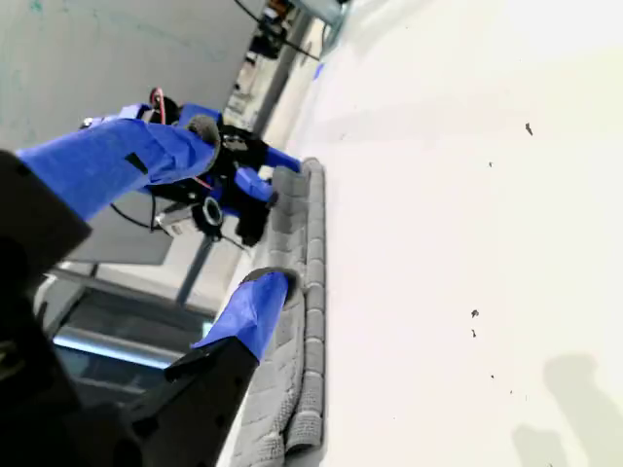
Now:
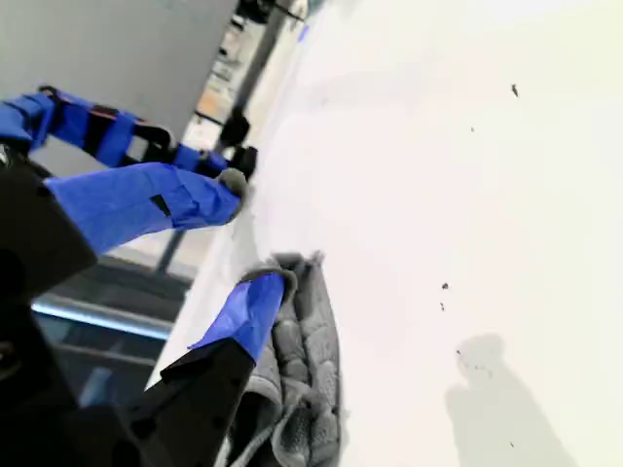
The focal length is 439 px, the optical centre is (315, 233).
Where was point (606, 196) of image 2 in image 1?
[619, 226]
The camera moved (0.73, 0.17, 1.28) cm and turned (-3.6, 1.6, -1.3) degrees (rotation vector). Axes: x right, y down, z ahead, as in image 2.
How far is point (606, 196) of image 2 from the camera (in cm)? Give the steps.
In image 1: (619, 226)
Lens distortion: small
With the camera's turn undone = (619, 226) rotated by (3.6, -1.6, 1.3) degrees = (602, 205)
Shift in y = 205 - 196 = 9 px, too small to triangulate
Depth ≈ 11.3 cm
